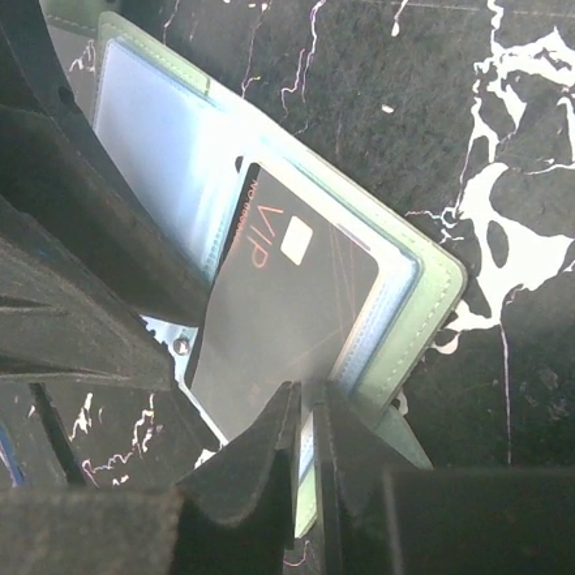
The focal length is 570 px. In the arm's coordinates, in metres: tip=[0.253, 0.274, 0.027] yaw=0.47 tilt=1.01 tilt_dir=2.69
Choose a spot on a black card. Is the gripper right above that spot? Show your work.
Black card: pixel (290, 307)
Where the gripper would land: (340, 382)
Offset right in the image ≈ -0.011 m
Offset up in the image ≈ 0.021 m
Image right, in the arm's axes = (cos(yaw), sin(yaw)) = (cos(0.47), sin(0.47)) = (0.892, 0.453)
Image up, in the arm's axes = (-sin(yaw), cos(yaw)) = (-0.453, 0.892)
Move = offset right × image right + offset up × image up = -0.011 × (0.892, 0.453) + 0.021 × (-0.453, 0.892) = (-0.019, 0.014) m
Goal = tip + move = (0.253, 0.274) + (-0.019, 0.014) = (0.234, 0.288) m
Length of the move = √((-0.019)² + 0.014²) = 0.024 m
Lined up (within 0.02 m)? 0.024 ≥ 0.02, so no
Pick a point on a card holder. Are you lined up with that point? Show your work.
Card holder: pixel (429, 290)
Where the gripper would land: (340, 382)
Offset right in the image ≈ 0.031 m
Offset up in the image ≈ 0.027 m
Image right, in the arm's axes = (cos(yaw), sin(yaw)) = (cos(0.47), sin(0.47)) = (0.892, 0.453)
Image up, in the arm's axes = (-sin(yaw), cos(yaw)) = (-0.453, 0.892)
Move = offset right × image right + offset up × image up = 0.031 × (0.892, 0.453) + 0.027 × (-0.453, 0.892) = (0.015, 0.038) m
Goal = tip + move = (0.253, 0.274) + (0.015, 0.038) = (0.268, 0.312) m
Length of the move = √(0.015² + 0.038²) = 0.041 m
Lined up (within 0.02 m)? 0.041 ≥ 0.02, so no
